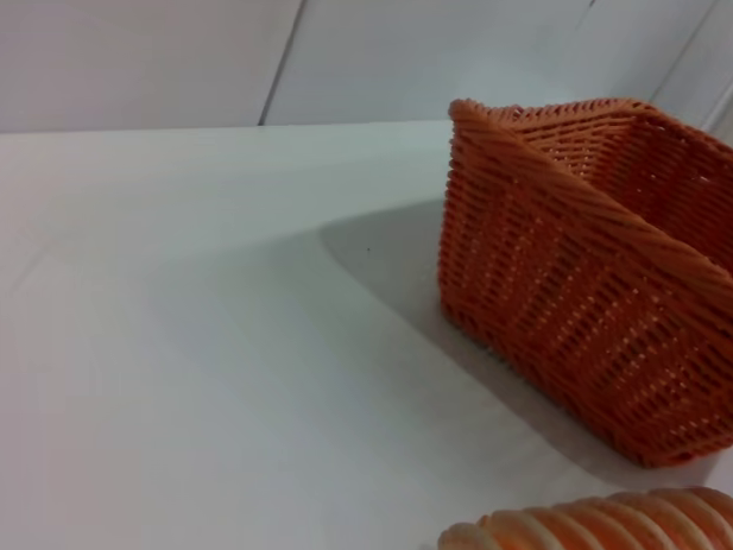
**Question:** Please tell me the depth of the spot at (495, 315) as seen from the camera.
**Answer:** 332 mm

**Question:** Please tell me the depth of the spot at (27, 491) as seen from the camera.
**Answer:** 195 mm

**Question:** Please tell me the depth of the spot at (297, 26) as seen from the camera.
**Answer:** 425 mm

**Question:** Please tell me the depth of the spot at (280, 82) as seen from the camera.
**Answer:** 448 mm

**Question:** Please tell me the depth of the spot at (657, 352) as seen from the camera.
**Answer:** 280 mm

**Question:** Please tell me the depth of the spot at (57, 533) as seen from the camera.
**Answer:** 188 mm

